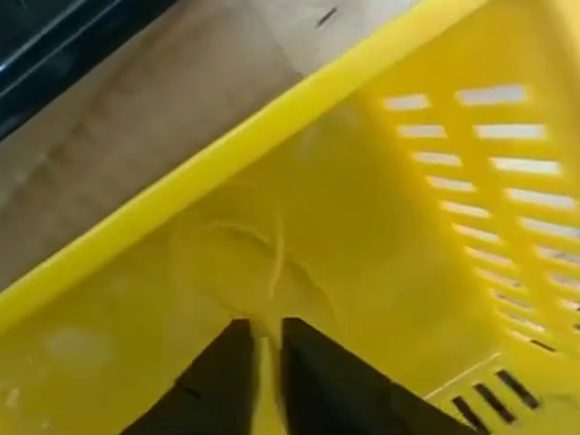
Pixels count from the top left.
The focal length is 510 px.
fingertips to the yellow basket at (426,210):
2 inches
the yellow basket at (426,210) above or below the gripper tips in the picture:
above
